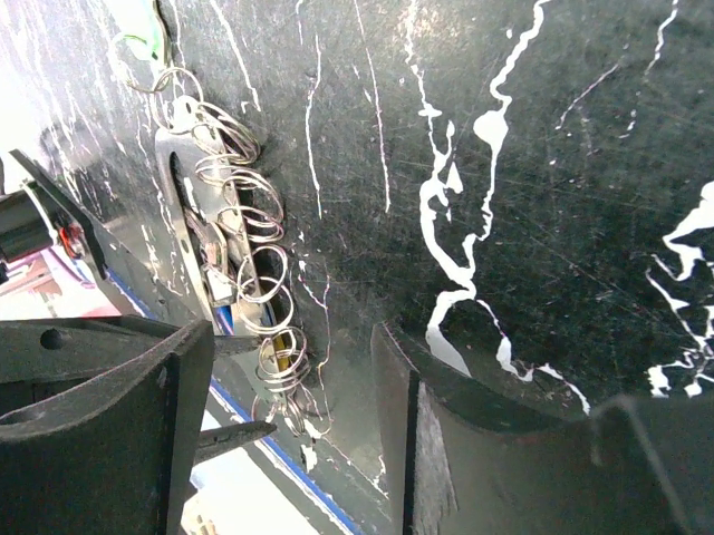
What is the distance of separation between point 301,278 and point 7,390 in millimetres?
111

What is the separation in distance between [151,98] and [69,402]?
15.9 centimetres

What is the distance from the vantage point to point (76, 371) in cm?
17.1

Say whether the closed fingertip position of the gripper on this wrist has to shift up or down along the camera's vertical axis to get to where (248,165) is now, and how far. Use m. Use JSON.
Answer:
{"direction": "up", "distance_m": 0.055}

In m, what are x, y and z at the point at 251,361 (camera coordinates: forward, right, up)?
(0.261, -0.058, -0.052)

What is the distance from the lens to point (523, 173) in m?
0.10

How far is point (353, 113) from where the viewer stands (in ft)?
0.41

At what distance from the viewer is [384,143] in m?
0.12

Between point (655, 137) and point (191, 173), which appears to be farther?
point (191, 173)

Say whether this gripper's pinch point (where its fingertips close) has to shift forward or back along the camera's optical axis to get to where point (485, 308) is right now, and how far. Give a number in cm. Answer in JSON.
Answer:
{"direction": "back", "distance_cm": 2.5}

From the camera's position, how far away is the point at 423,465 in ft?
0.28

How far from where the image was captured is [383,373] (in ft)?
0.42

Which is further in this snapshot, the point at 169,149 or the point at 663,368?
the point at 169,149

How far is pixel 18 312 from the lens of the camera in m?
0.83

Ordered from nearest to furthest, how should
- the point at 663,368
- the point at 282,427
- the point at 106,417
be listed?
the point at 106,417 < the point at 663,368 < the point at 282,427

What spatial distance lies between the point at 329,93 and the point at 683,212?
3.24 inches

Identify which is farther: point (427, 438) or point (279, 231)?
point (279, 231)

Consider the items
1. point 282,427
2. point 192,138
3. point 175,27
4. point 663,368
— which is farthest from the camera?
point 282,427

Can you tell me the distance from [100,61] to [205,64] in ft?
0.32

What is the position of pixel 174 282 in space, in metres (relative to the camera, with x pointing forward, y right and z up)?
(0.294, -0.114, -0.009)

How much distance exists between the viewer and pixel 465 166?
10.8 centimetres

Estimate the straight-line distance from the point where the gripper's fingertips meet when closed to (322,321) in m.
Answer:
0.04

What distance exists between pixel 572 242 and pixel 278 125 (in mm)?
91

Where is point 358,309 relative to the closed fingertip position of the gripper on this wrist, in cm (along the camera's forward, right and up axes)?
(1.5, 2.1, 0.5)

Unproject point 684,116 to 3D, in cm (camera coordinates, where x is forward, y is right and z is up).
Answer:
(7.7, 4.9, 2.3)

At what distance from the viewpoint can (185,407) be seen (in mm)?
111

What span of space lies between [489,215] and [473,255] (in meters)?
0.01
